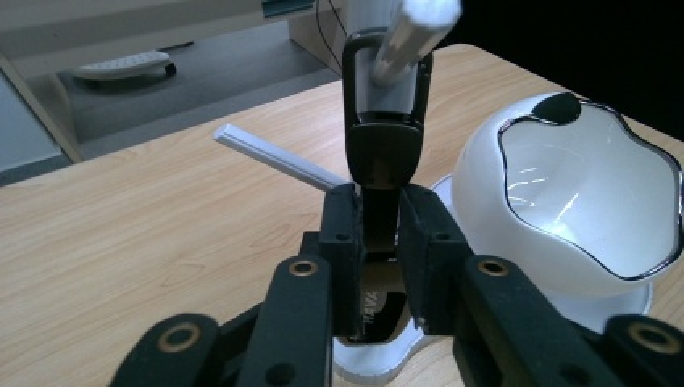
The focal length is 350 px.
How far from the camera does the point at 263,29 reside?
6.707 ft

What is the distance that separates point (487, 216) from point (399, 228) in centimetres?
12.1

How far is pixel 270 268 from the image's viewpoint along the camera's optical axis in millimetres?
265

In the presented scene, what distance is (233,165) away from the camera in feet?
1.14

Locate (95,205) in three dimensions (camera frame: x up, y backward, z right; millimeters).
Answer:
(-11, -310, -220)

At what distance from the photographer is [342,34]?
1522mm

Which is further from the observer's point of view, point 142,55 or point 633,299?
point 142,55

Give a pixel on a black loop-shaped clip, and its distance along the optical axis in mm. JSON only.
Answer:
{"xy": [384, 145], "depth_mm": 90}

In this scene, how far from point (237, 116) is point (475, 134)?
0.28m

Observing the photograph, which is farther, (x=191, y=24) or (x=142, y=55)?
(x=142, y=55)

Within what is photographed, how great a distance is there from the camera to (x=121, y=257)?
271 millimetres

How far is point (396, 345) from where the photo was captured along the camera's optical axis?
0.696ft

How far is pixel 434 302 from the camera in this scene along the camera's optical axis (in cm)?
8.0

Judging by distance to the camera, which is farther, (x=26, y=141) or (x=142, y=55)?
(x=142, y=55)

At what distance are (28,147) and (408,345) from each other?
1.43 metres

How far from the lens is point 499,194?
0.627ft

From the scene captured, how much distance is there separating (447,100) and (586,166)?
0.20 m

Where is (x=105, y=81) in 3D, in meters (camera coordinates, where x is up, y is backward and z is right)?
(0.528, -1.631, -1.111)

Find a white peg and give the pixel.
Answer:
(415, 31)
